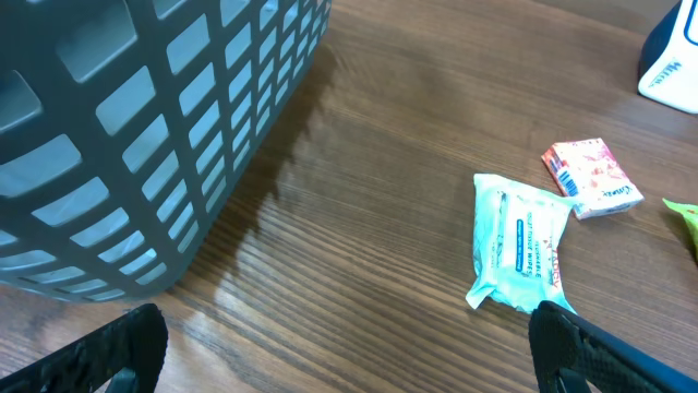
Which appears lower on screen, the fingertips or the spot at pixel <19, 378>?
The spot at pixel <19, 378>.

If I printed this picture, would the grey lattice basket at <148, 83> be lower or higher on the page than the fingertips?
Higher.

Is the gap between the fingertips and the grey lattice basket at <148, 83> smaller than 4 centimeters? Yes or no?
No.

